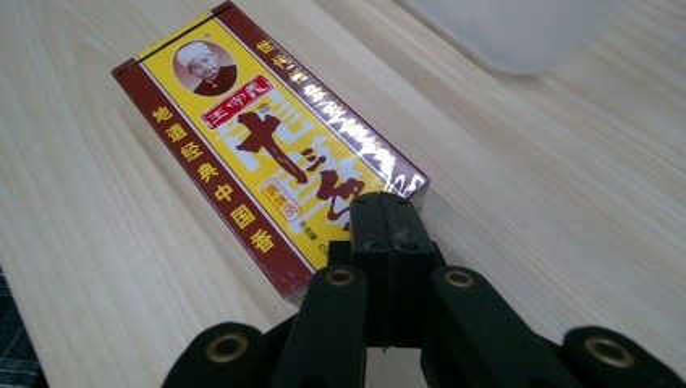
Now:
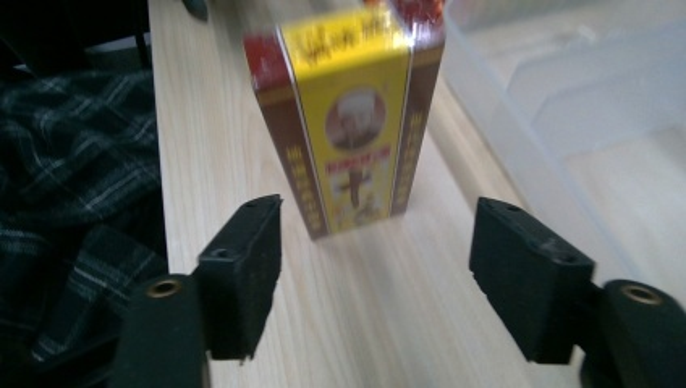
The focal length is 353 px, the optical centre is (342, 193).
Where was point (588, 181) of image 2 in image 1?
out of view
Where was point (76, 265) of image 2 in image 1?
out of view
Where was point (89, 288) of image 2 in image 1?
out of view
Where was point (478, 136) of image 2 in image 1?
out of view
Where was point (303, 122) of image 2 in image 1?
moved
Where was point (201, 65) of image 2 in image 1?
out of view
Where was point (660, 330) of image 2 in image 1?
on the gripper
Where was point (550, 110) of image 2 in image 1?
out of view
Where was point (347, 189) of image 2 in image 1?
moved
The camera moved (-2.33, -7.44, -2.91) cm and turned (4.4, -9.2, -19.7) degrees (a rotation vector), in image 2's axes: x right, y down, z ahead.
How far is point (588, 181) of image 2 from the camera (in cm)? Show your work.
Match in image 1: out of view, so can't triangulate
Depth by eye ≈ 21.3 cm
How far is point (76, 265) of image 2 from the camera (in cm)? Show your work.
Match in image 1: out of view, so can't triangulate
Depth by eye ≈ 23.4 cm
